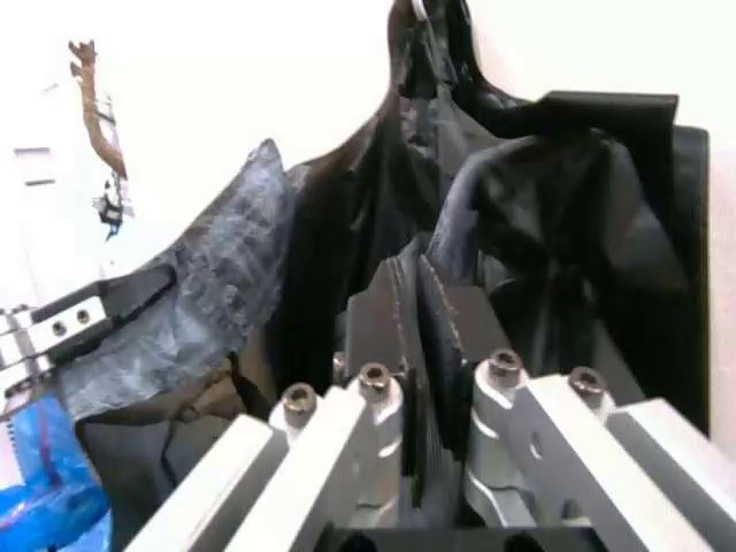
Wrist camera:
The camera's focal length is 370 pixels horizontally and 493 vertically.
Question: How far is it from the white wall @ 230,81 over to the spot at pixel 628,109, in cm? No need to be exact.
Answer: 40

Question: Depth-wise, which is further back, the white wall @ 230,81 or the spot at pixel 628,109?
Answer: white wall @ 230,81

Question: The spot at pixel 550,45 or the spot at pixel 304,129: which one is nearer the camera?
Answer: spot at pixel 550,45

Question: Please compare the spot at pixel 162,91 and the spot at pixel 307,129 and say which is nearer to the camera.
Answer: spot at pixel 307,129

Question: Could you check which is nearer to the camera, the spot at pixel 696,175 or the spot at pixel 391,285?
Answer: spot at pixel 391,285

Question: I need the actual distance from the spot at pixel 304,129 to the spot at pixel 162,91, not the on-screen one. In cm, please. No need to be exact.
Answer: 26

Question: Distance, the spot at pixel 307,129 to the spot at pixel 391,285, in cm? No need to be exact.
Answer: 30

